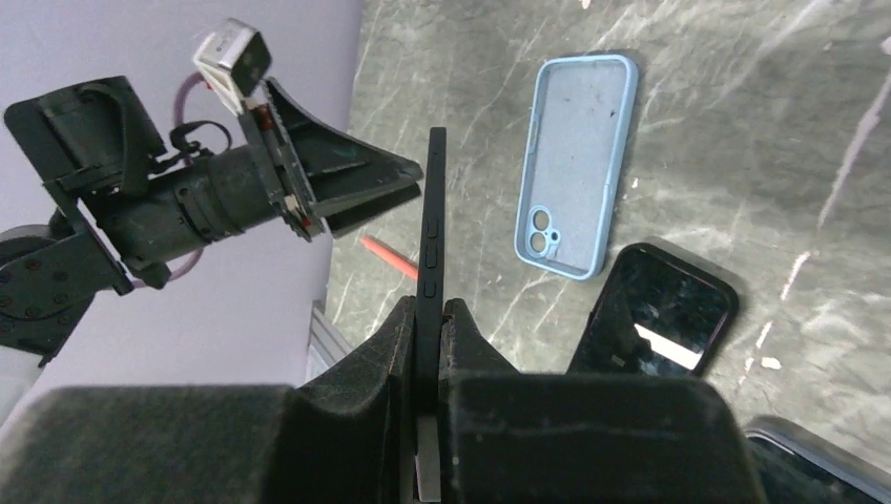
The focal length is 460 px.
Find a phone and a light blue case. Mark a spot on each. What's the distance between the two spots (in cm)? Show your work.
Phone: at (666, 307), depth ≈ 27.7 cm
Light blue case: at (585, 84), depth ≈ 31.8 cm
Offset across the image ≈ 15.5 cm
Depth offset = 31.8 − 27.7 = 4.1 cm
Distance = √(offset across the image² + depth offset²) = √(15.5² + 4.1²) = 16.0 cm
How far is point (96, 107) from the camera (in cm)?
27.0
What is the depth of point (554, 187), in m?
0.34
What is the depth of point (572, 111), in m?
0.33
